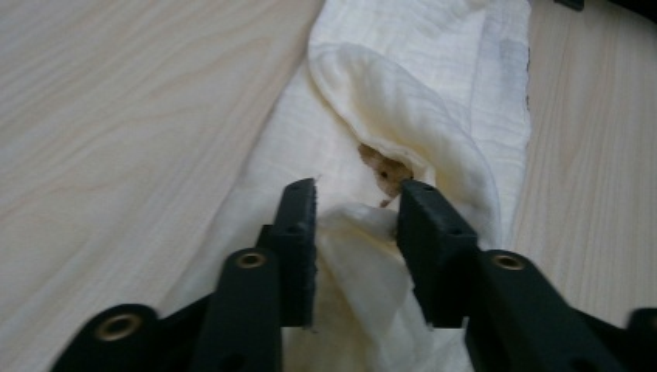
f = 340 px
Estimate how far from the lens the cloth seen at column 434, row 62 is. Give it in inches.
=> 7.1
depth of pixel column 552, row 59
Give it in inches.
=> 8.6
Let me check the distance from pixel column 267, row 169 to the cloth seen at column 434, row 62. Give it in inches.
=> 4.4
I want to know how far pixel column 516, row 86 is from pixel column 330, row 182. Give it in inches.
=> 5.4
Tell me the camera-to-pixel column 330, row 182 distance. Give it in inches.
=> 5.2
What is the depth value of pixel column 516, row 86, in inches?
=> 7.6
